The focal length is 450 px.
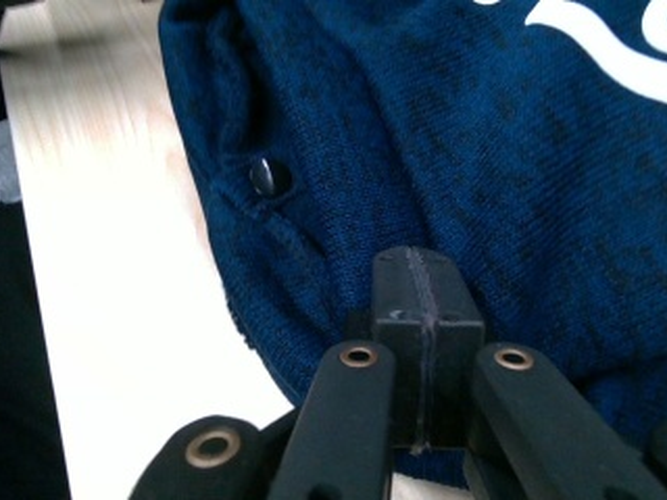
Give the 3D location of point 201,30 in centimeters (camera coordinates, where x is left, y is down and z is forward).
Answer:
(5.8, -9.7, 20.3)

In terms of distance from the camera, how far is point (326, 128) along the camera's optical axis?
6.23 inches

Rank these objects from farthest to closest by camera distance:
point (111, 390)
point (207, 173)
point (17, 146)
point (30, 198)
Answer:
point (17, 146), point (30, 198), point (207, 173), point (111, 390)

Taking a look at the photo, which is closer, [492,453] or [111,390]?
[492,453]

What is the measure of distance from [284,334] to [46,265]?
0.123m

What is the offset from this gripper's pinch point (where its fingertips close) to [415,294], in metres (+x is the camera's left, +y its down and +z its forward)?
(0.000, 0.000, -0.023)

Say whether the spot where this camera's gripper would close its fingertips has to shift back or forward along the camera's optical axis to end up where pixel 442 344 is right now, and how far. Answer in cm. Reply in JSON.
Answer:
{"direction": "back", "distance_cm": 3.3}

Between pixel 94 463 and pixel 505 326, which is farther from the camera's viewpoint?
pixel 94 463

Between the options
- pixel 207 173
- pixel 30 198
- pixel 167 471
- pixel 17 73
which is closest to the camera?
pixel 167 471

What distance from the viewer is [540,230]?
125 mm

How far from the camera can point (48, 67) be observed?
275 millimetres

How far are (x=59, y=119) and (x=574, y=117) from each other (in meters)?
0.245

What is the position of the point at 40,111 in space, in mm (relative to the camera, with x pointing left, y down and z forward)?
(157, -74, 252)

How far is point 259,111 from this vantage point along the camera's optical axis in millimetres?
189

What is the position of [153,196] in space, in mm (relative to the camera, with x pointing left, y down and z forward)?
(77, -23, 200)

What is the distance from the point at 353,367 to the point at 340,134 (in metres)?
0.106

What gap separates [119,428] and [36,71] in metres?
0.230

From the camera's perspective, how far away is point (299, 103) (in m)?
0.163

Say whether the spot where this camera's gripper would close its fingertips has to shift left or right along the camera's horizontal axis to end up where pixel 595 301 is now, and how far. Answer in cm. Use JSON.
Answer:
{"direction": "right", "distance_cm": 4.3}

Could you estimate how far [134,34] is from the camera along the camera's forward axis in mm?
274

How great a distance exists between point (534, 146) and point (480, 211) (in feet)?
0.102

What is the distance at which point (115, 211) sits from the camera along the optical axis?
0.659 ft

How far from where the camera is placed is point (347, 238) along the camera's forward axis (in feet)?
0.448

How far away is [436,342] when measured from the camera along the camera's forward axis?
0.078m

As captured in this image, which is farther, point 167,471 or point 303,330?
point 303,330

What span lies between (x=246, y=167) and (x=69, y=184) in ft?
0.317

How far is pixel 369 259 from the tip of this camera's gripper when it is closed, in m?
0.024
